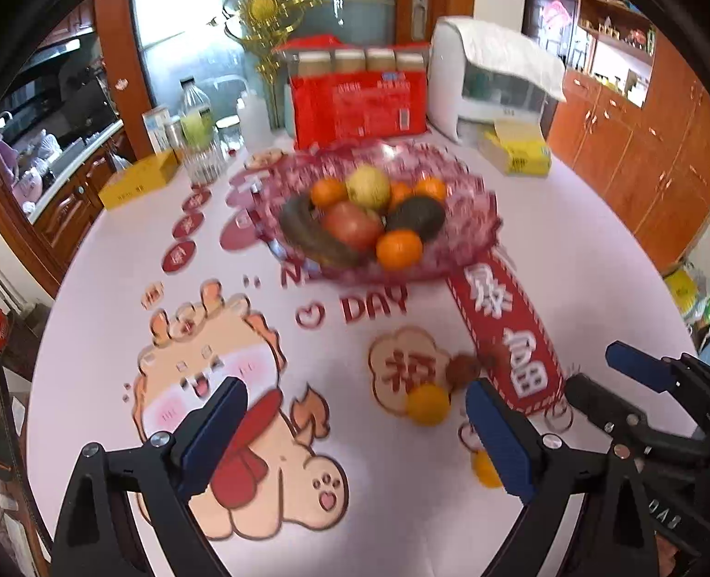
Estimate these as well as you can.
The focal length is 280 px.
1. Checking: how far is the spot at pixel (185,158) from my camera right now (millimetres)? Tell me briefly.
Depth: 408 mm.
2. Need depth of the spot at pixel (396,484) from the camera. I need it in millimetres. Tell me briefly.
Roughly 182 mm from the viewpoint.
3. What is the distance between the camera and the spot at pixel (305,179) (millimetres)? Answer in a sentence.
Its depth is about 355 mm.
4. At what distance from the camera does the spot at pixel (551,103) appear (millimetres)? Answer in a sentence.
The spot at pixel (551,103) sits about 1508 mm away.
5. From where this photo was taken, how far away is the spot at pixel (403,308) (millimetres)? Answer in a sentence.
It's 283 mm away.
